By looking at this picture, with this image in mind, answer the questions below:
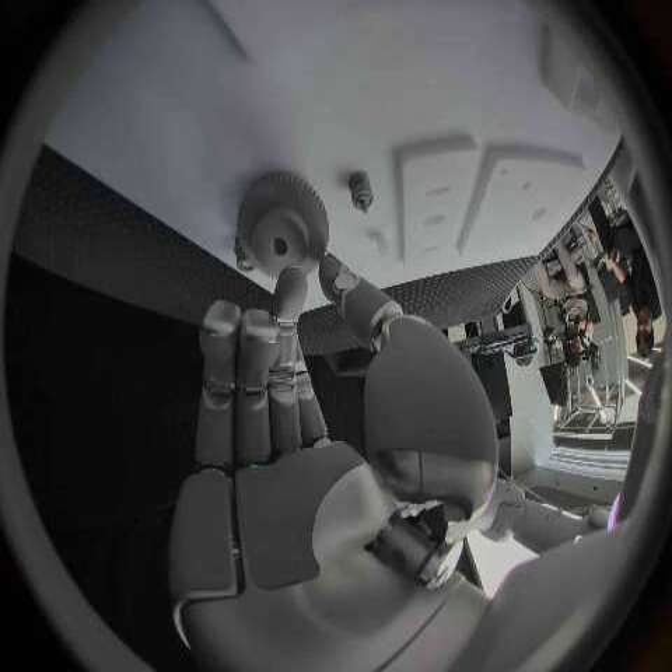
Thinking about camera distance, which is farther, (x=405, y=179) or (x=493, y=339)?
(x=493, y=339)

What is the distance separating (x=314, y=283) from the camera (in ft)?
0.719

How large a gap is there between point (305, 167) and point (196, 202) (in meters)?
0.075

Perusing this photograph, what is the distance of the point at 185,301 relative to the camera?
0.214 meters

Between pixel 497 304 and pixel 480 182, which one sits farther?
pixel 497 304

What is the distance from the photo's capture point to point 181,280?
170 millimetres

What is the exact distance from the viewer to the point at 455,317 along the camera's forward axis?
1.414 feet

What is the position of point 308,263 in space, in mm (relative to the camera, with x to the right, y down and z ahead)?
(-14, -37, 118)

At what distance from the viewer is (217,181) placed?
0.088m

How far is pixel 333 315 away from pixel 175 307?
0.260 meters

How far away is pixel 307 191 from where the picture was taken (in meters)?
0.097

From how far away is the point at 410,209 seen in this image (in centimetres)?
11.9

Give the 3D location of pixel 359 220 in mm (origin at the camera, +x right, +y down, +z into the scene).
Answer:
(22, -72, 136)

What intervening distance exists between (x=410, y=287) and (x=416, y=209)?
0.154 m

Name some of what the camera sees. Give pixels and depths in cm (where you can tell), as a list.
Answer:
- small peg (363, 186): 9.7 cm
- board (156, 112)
- toothed gear (280, 224): 9.6 cm

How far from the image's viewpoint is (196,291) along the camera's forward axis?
0.651 feet
